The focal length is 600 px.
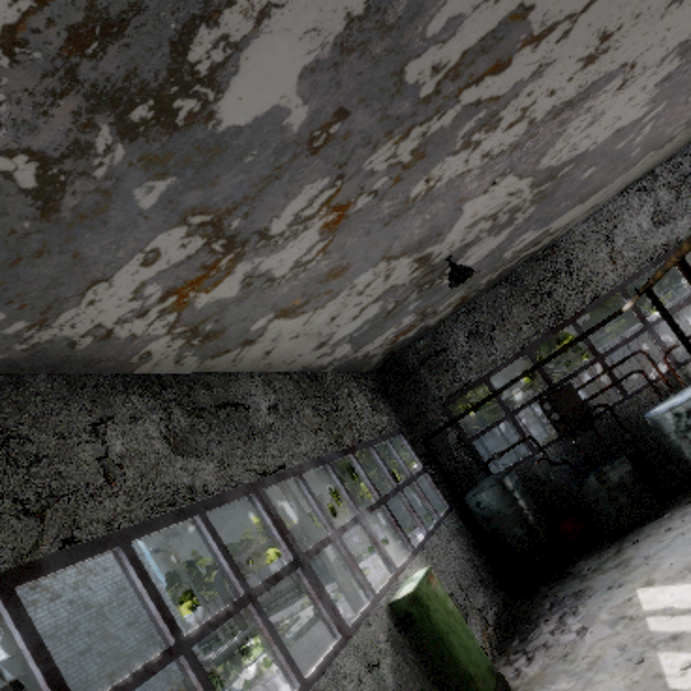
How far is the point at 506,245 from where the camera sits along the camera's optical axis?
1295 centimetres

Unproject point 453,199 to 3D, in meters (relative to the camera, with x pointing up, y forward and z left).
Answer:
(1.97, 8.80, -1.52)

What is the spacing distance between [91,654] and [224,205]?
3280 centimetres

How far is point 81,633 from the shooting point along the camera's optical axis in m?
30.5

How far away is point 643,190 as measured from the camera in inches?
589

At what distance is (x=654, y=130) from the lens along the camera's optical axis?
11.9 m

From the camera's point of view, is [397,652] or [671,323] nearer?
[397,652]

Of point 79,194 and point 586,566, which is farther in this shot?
point 586,566

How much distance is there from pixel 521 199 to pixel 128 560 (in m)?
8.55

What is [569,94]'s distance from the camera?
7998mm

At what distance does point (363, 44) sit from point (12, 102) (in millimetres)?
2522

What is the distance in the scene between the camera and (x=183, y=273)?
241 inches

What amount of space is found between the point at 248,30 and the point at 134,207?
1.56 m

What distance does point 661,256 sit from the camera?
581 inches

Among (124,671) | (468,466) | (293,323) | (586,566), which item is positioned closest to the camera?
(293,323)

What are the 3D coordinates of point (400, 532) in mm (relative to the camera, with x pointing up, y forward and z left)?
(-3702, 11373, -1088)

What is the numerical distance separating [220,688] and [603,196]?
89.2ft

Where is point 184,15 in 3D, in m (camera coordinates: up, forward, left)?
(1.82, 3.71, 0.91)

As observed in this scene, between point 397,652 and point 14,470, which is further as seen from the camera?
point 397,652

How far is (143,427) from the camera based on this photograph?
693 centimetres

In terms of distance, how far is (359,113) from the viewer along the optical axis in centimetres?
558

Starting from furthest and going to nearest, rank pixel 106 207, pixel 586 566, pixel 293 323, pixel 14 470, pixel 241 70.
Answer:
1. pixel 586 566
2. pixel 293 323
3. pixel 14 470
4. pixel 106 207
5. pixel 241 70

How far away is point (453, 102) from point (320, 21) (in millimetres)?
2392
